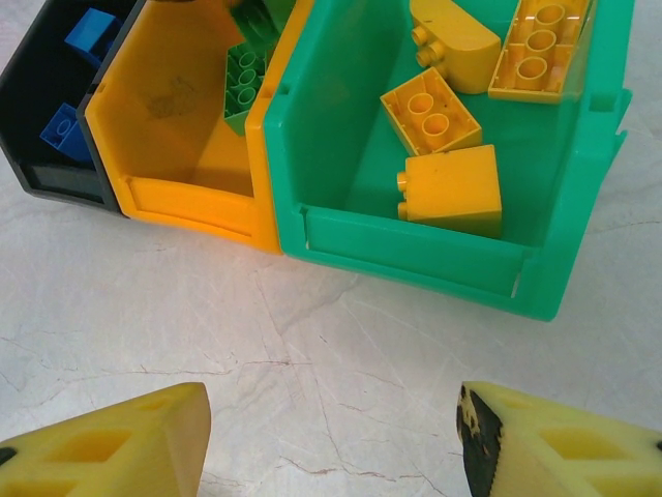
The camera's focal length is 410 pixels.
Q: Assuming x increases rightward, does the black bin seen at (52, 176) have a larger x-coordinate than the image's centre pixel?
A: No.
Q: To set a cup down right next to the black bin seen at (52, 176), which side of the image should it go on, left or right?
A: Left.
